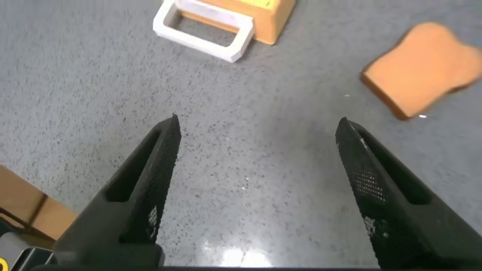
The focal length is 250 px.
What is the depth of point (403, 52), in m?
0.306
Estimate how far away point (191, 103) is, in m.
0.365
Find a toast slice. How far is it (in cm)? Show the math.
Position in the image: (422, 68)
Edges: (386, 104), (460, 41)
Apparent span = √((460 - 386)² + (104 - 41)²) = 97 px
Actual span ≈ 11.3 cm
Distance from the camera = focal length × actual span / apparent span = 250 × 11.3 / 97 = 29.1 cm
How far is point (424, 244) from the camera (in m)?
0.065
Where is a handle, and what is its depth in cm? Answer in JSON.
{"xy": [203, 28], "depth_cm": 39.0}
